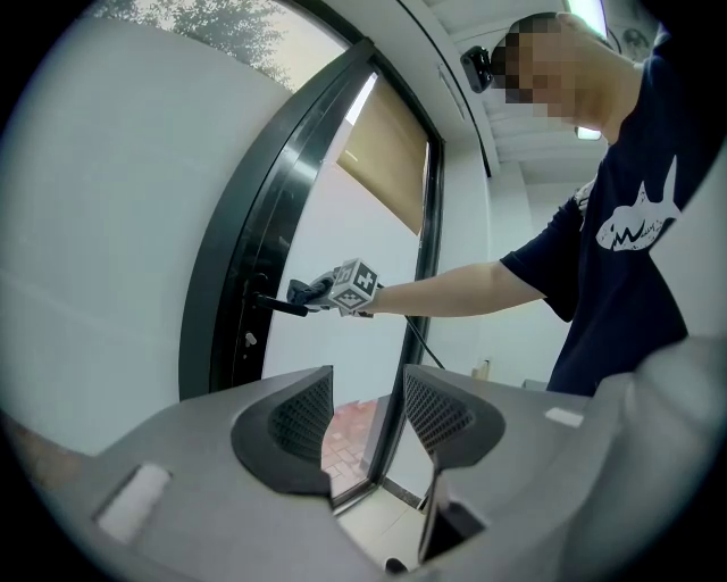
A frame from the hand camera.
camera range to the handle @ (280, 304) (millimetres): 343
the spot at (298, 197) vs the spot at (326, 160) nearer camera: spot at (298, 197)
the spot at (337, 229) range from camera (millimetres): 525
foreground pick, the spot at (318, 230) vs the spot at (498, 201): spot at (318, 230)
